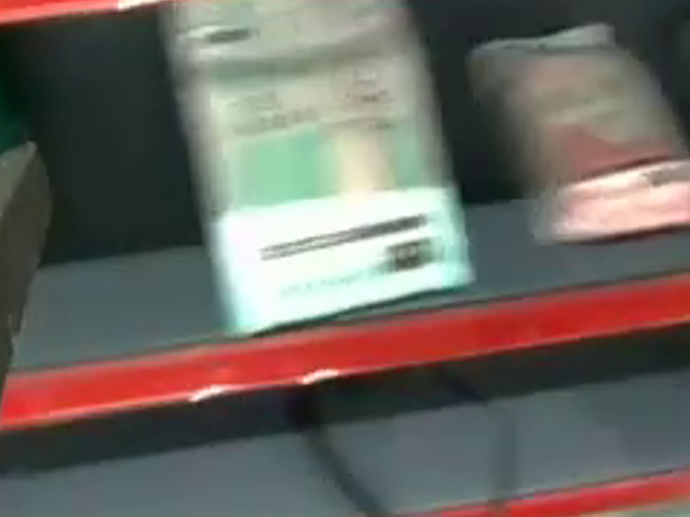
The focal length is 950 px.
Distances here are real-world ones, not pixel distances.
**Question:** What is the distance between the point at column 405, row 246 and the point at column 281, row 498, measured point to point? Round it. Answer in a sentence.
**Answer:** The Euclidean distance from the point at column 405, row 246 to the point at column 281, row 498 measures 0.43 metres.

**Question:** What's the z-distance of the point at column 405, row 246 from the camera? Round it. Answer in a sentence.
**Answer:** The point at column 405, row 246 sits 0.72 metres from the camera.

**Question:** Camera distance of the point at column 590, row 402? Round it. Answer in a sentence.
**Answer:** Measured from the camera, the point at column 590, row 402 is 1.11 metres away.

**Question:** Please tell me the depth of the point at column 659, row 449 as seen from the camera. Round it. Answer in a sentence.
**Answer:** From the viewpoint of this photo, the point at column 659, row 449 is 1.10 metres away.

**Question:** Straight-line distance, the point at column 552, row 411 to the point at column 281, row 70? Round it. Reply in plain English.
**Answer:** Straight-line distance, the point at column 552, row 411 to the point at column 281, row 70: 0.58 metres.

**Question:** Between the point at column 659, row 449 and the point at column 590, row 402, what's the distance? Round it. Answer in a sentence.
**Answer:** Measured point to point, the point at column 659, row 449 and the point at column 590, row 402 are 0.09 metres apart.

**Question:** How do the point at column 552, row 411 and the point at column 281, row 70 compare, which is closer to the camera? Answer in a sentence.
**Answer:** Comparing how far the point at column 552, row 411 and the point at column 281, row 70 are from the camera, the nearer is the point at column 281, row 70.

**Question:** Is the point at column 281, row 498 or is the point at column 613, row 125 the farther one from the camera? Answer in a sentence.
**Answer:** Of the point at column 281, row 498 and the point at column 613, row 125, the more distant from the viewpoint is the point at column 281, row 498.

